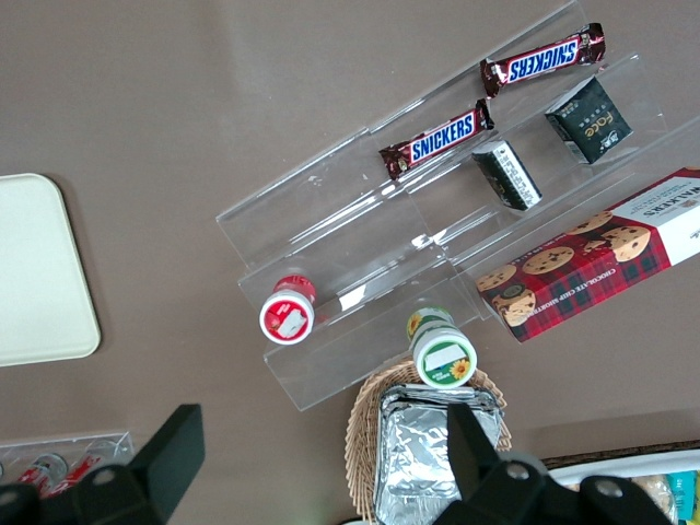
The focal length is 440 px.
Question: Quick sanity check: the point at column 84, row 183 more than 100 cm out from the camera? Format: JSON
Answer: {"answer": false}

Question: Quick sanity check: the point at column 491, row 286 more than 28 cm out from the camera? Format: JSON
Answer: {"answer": true}

Question: Quick sanity check: the point at column 229, row 18 more than 90 cm out from the camera? Format: JSON
Answer: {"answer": false}

Question: Quick sanity check: the point at column 231, row 429 more than 100 cm out from the camera? Format: JSON
Answer: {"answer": false}

Question: Quick sanity check: the point at column 445, row 228 more than 30 cm out from the camera? Format: JSON
Answer: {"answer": true}

Question: Quick sanity check: the point at column 570, row 322 more than 100 cm out from the camera? Format: JSON
Answer: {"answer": false}

Question: Report the point-to-point distance between the point at column 298, row 442 and the point at column 491, row 286. Report lengths in centimetres. Format: JSON
Answer: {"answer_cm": 39.1}

